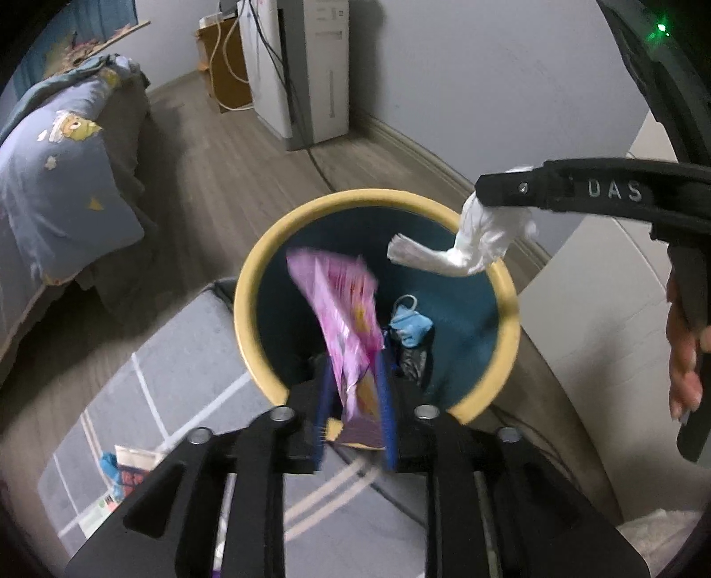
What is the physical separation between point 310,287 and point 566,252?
39.4 cm

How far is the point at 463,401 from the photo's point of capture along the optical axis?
18.7 centimetres

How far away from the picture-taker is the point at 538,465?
4.7 cm

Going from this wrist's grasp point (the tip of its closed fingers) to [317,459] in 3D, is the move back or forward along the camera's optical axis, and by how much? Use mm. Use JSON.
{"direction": "back", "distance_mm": 66}

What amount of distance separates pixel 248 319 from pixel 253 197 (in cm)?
57.0

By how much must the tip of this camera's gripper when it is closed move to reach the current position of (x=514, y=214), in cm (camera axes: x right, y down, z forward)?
(9.4, -8.2, 0.7)

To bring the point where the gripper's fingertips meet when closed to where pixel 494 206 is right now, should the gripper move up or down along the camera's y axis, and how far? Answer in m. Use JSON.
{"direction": "up", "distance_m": 0.083}

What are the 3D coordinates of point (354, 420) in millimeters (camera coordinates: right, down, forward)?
(-1, 49, 99)

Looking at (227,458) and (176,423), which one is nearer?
(227,458)

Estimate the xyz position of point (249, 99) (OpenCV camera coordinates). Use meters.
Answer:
(-0.529, -0.958, 1.027)

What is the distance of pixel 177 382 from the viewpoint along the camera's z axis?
215 millimetres

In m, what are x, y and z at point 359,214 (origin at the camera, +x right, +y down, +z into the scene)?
(0.004, -0.090, 0.302)

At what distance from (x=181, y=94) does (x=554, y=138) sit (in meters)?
2.372

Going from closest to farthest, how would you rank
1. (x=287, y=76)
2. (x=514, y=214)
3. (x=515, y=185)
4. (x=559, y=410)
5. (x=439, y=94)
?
1. (x=515, y=185)
2. (x=514, y=214)
3. (x=559, y=410)
4. (x=439, y=94)
5. (x=287, y=76)

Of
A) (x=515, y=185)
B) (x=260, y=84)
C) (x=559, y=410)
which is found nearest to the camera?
(x=515, y=185)

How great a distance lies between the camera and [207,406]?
207mm

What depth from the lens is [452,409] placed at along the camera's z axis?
0.185 metres

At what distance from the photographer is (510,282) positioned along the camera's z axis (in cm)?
23.5

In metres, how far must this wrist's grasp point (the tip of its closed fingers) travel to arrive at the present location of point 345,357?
0.018

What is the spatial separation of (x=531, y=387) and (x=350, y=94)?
1.019 meters

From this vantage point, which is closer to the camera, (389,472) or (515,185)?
(515,185)

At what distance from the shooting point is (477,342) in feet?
0.893

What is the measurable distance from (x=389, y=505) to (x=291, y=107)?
2.928ft

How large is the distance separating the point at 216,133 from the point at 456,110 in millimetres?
942

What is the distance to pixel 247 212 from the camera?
2.113ft

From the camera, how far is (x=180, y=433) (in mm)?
192

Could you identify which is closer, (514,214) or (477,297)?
(514,214)
